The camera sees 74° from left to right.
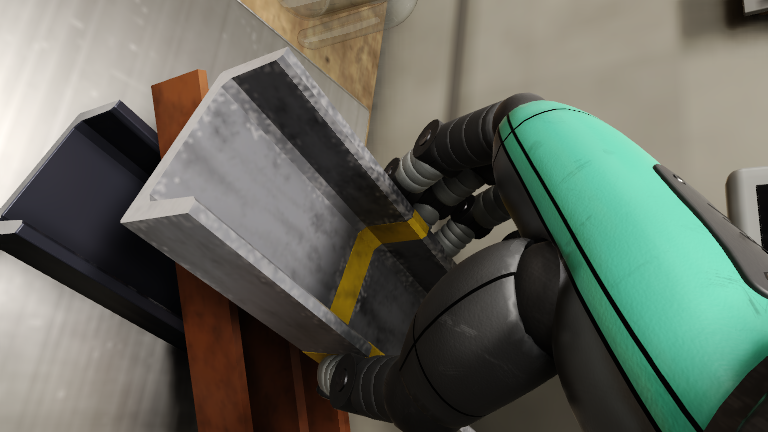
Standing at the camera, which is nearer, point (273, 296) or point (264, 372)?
point (273, 296)

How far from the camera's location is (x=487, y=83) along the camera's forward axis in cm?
50.2

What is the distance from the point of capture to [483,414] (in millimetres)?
113

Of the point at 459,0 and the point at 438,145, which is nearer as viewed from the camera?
the point at 438,145

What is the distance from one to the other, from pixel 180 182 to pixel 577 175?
104 mm

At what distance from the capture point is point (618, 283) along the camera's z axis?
0.266 ft

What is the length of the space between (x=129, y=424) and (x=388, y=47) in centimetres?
48.7

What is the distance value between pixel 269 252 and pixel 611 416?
0.12 metres

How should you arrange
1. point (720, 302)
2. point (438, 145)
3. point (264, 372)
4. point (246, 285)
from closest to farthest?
point (720, 302) → point (246, 285) → point (438, 145) → point (264, 372)

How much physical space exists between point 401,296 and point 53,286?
0.453ft

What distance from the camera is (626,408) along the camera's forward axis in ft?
0.24

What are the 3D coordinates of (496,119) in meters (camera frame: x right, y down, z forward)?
(0.031, -0.027, 0.141)

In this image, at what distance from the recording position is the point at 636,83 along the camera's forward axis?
420mm

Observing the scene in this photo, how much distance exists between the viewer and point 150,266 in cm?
22.2

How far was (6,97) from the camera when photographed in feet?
0.61

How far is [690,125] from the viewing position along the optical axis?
1.268 ft

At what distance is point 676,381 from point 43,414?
0.21m

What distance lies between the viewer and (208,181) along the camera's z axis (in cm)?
15.0

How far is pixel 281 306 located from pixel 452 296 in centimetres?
6.4

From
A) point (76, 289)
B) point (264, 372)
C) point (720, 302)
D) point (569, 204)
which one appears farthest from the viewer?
point (264, 372)

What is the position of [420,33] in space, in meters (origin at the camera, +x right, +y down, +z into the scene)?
(0.041, -0.204, 0.574)

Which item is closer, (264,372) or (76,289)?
(76,289)

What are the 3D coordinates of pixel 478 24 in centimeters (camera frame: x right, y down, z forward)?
(9.8, -19.9, 53.2)
